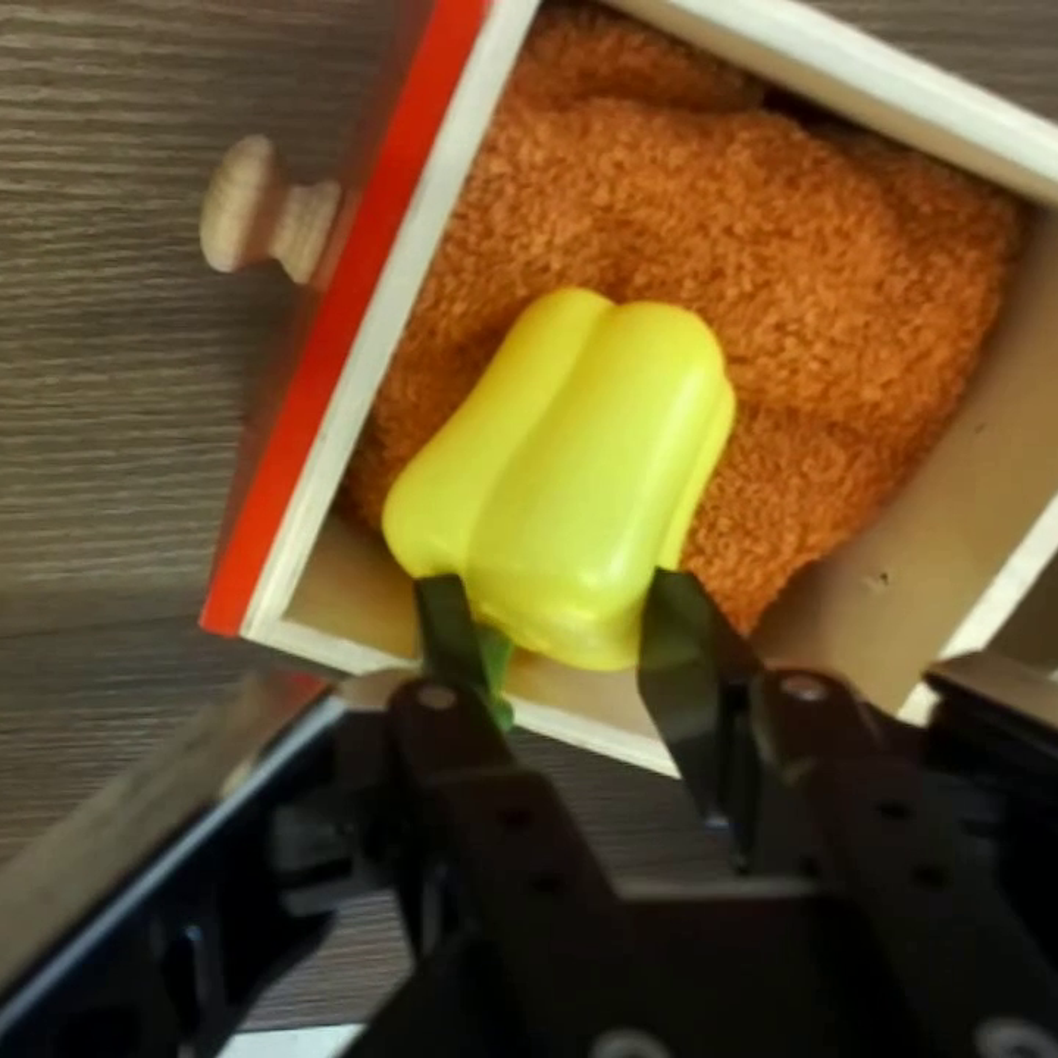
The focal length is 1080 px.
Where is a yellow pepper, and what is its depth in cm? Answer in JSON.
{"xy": [547, 494], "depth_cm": 16.4}
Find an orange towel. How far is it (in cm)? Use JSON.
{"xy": [659, 193], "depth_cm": 17.5}
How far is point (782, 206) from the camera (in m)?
0.178
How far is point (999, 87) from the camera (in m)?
0.236
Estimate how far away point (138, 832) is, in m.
0.100
